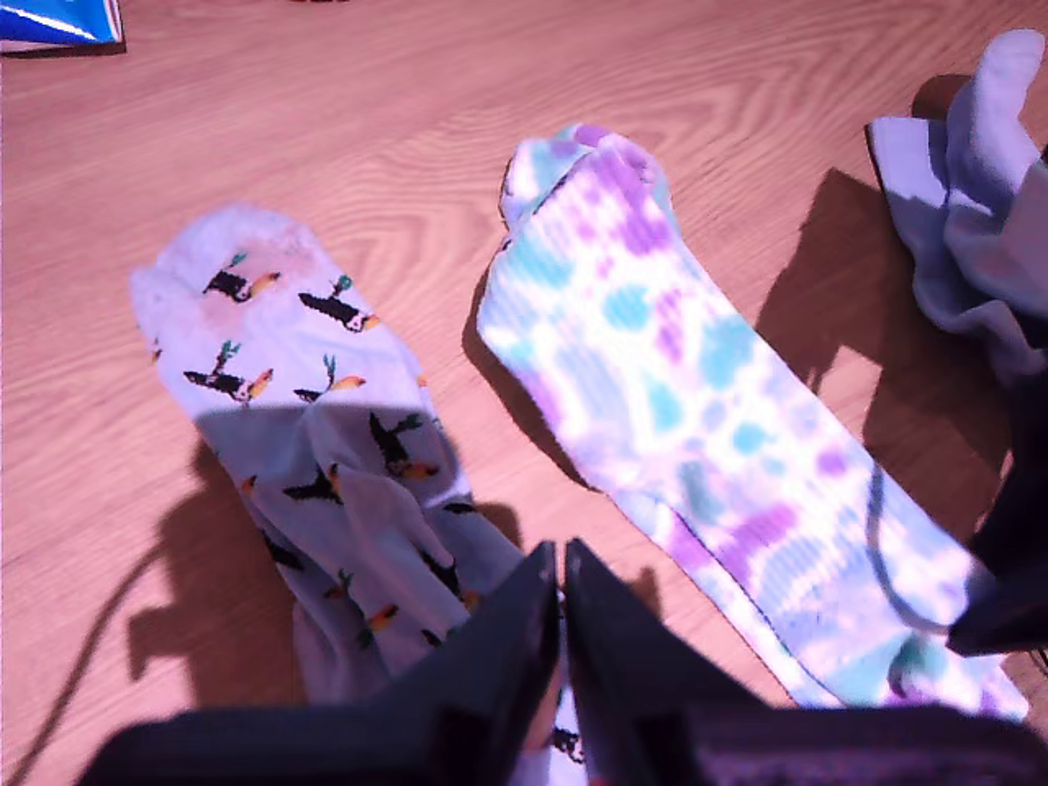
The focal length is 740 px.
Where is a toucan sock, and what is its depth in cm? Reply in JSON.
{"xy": [311, 441], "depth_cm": 24.4}
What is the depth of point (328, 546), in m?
0.243
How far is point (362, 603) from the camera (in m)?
0.241
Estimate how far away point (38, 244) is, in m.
0.299
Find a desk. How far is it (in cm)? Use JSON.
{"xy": [379, 117], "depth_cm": 34.6}
